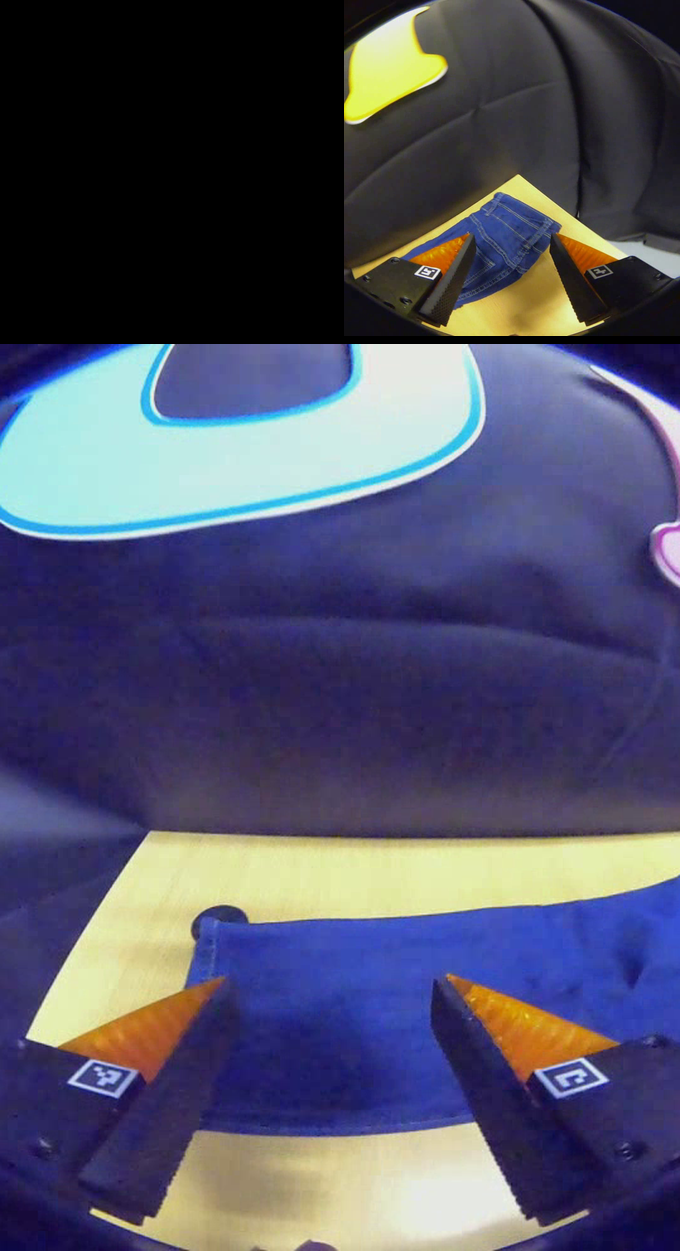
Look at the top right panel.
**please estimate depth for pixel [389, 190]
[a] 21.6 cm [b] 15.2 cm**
[a]

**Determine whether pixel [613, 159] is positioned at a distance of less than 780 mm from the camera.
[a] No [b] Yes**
[b]

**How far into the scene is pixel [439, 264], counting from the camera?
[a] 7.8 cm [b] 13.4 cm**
[a]

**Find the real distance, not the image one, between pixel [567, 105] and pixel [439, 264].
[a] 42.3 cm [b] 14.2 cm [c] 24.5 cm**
[a]

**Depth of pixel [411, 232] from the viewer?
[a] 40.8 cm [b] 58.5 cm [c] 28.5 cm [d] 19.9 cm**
[c]

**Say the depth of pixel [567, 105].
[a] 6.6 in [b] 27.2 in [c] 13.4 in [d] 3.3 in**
[c]

